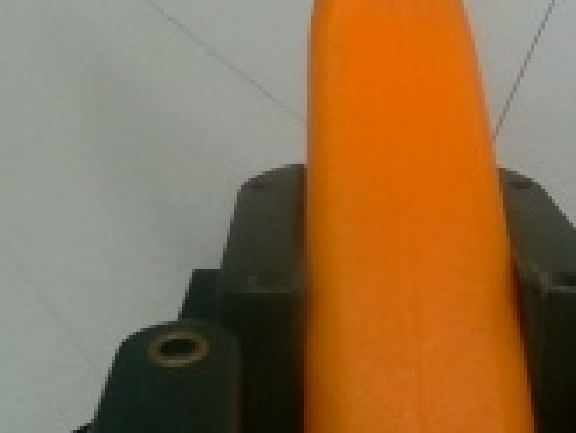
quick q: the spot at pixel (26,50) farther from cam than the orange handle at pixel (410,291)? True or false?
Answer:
true
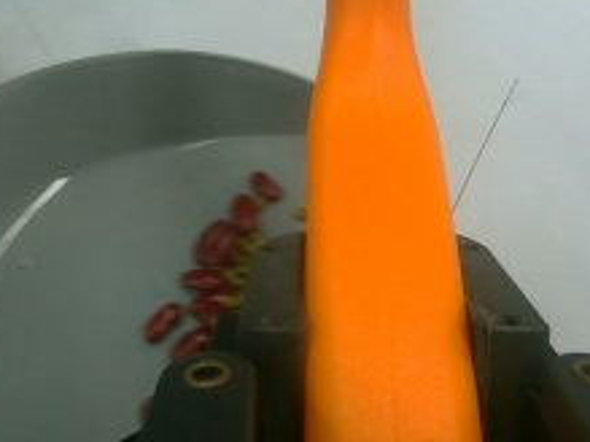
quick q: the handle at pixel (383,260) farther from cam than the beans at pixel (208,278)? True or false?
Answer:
false
